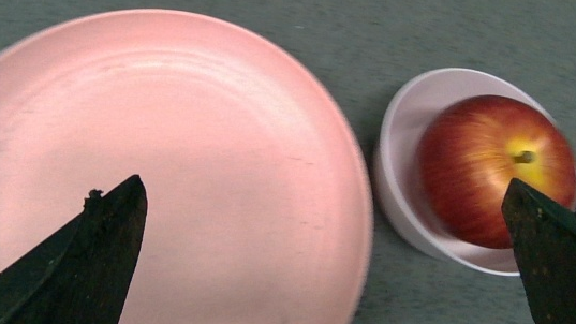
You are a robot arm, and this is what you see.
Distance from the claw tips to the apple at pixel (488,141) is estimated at 14.1 cm.
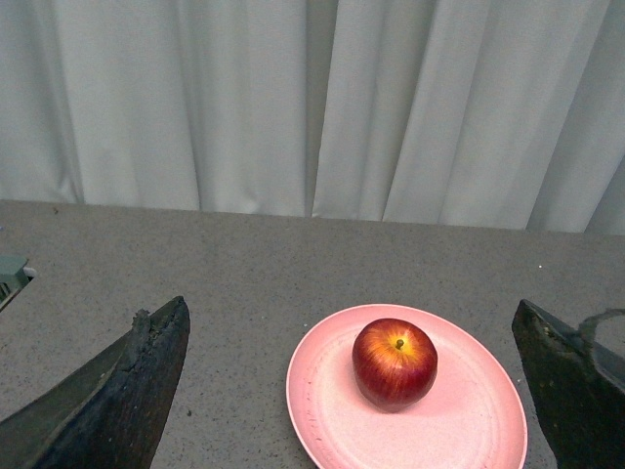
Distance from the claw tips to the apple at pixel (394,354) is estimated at 27.6 cm.
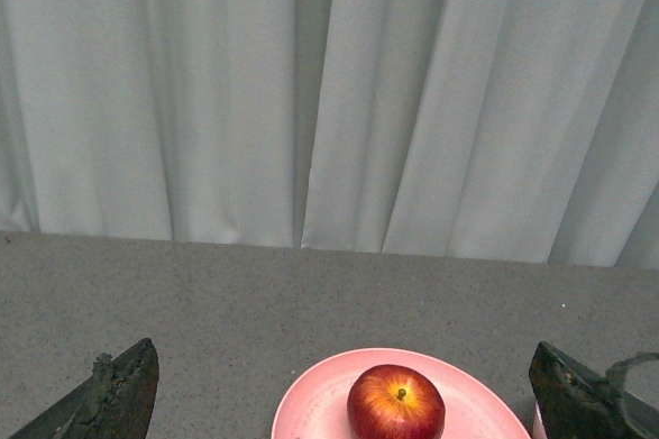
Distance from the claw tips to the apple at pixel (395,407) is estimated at 27.4 cm.
